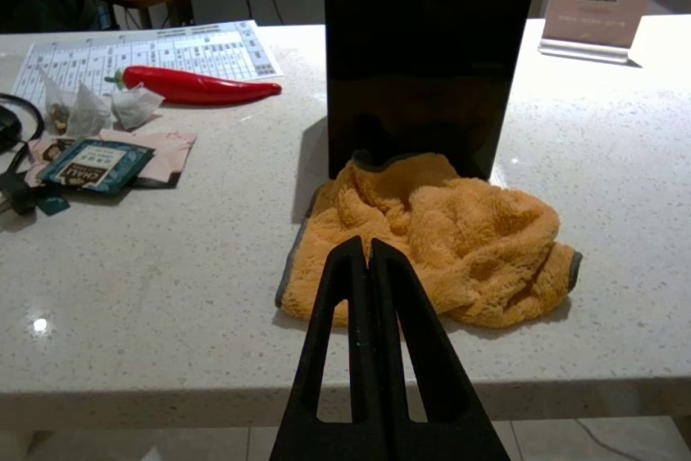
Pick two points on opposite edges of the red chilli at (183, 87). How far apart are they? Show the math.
Actual size: about 16.1 cm
Edges: (116, 78), (264, 98)
Size in pixels = sqrt((264 - 116)^2 + (98 - 78)^2) = 149 px
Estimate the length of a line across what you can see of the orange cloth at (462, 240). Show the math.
Actual size: about 18.3 cm
Edges: (297, 233), (570, 246)
Size in pixels = sqrt((570 - 297)^2 + (246 - 233)^2) = 273 px
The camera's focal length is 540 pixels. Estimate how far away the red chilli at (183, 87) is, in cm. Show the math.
Distance from the camera = focal length * actual size / size in pixels = 540 * 16.1 / 149 = 58.3 cm
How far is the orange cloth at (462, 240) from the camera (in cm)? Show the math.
Distance from the camera = focal length * actual size / size in pixels = 540 * 18.3 / 273 = 36.2 cm
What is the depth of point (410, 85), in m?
0.387
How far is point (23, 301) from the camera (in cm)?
35.3
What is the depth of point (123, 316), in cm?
34.0
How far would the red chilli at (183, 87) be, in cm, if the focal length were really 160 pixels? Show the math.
Distance from the camera = focal length * actual size / size in pixels = 160 * 16.1 / 149 = 17.3 cm
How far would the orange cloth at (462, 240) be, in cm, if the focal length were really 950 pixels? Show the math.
Distance from the camera = focal length * actual size / size in pixels = 950 * 18.3 / 273 = 63.7 cm
